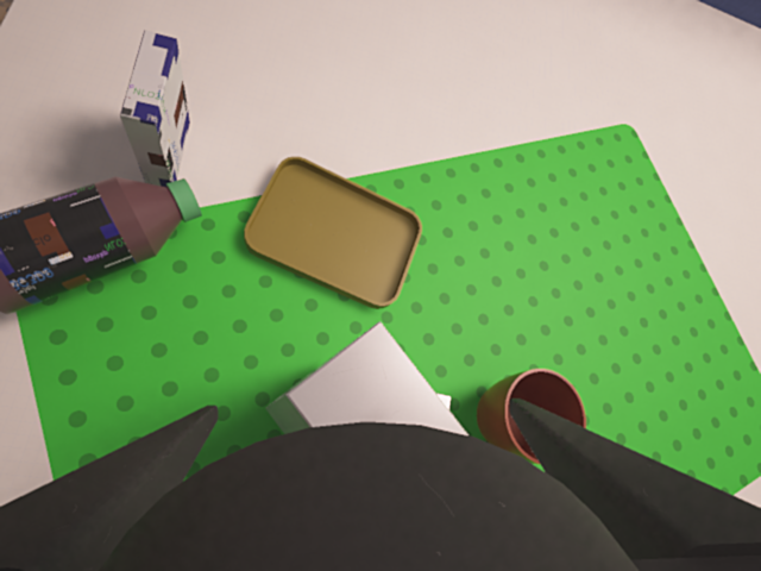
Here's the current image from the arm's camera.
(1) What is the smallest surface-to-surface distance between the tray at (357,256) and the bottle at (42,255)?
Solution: Approx. 34 mm
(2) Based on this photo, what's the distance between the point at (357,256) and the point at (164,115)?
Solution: Approx. 178 mm
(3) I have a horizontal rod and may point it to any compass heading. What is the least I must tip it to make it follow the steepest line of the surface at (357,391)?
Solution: Approx. 0 degrees
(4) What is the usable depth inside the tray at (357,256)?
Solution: Approx. 10 mm
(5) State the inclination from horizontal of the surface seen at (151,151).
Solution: Approx. 90 degrees
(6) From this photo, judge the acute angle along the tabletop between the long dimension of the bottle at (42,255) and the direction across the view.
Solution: Approx. 31 degrees
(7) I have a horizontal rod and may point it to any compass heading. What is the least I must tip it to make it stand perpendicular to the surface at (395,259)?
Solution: Approx. 90 degrees
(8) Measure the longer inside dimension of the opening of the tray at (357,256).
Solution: Approx. 133 mm
